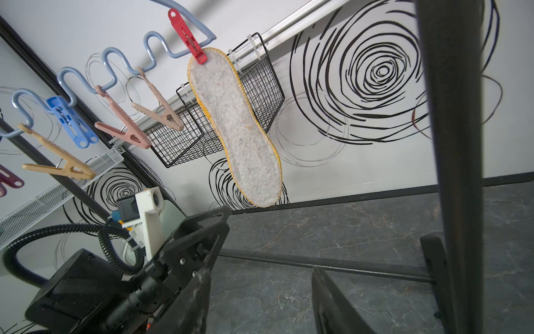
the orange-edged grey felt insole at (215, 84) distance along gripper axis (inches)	7.6
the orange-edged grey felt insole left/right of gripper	left
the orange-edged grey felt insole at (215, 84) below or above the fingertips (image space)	above
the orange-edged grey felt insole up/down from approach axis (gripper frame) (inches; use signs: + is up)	2.7
